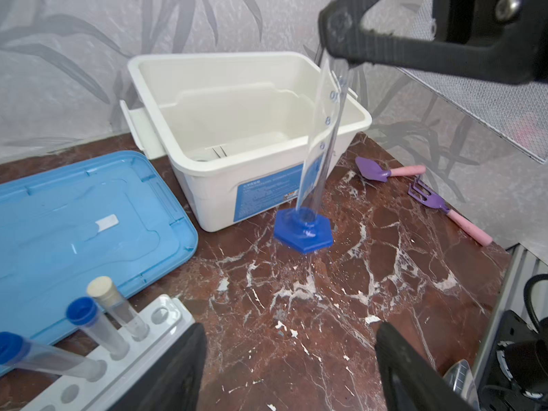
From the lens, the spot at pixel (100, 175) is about 16.7 inches away.
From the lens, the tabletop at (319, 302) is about 14.4 inches away.
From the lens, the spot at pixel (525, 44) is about 2.9 inches away.
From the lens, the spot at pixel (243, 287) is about 14.2 inches away.
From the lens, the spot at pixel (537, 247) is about 19.7 inches away.
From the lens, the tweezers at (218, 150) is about 20.0 inches away.
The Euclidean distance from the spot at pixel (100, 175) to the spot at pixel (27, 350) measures 12.7 inches.
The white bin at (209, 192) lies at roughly 11.9 inches from the camera.
